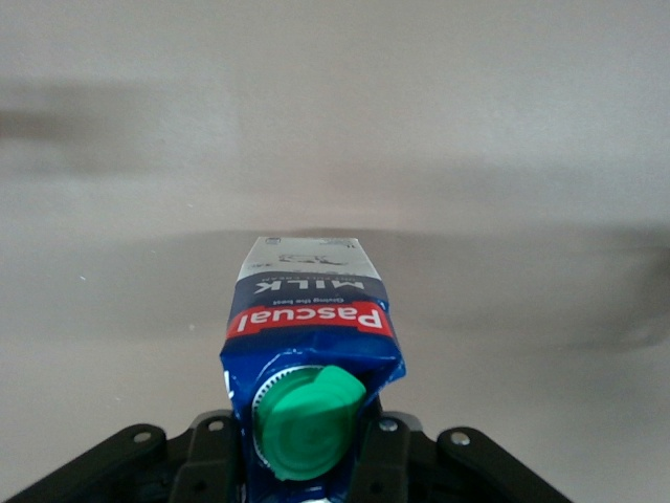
The z-distance from the camera to the spot at [343, 409] is 119 millimeters.
The green cap near [309, 420] is at a depth of 118 millimeters.
Comparing the spot at [443, 407] and the spot at [91, 48], the more distant object is the spot at [443, 407].
The camera's distance to the spot at [449, 415] is greater than its distance to the spot at [98, 204] by 74 millimeters.
